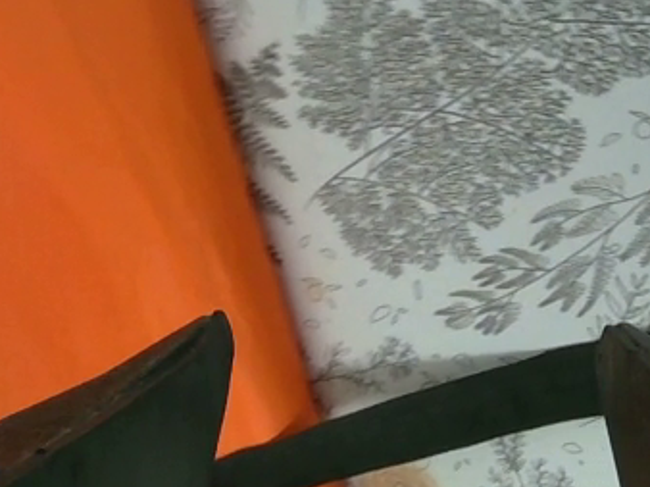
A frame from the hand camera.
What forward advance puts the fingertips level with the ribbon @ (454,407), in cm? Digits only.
4.9
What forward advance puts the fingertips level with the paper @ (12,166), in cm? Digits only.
14.4
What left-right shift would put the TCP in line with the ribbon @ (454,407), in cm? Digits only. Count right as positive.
1.4
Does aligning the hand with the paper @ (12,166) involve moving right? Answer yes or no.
No
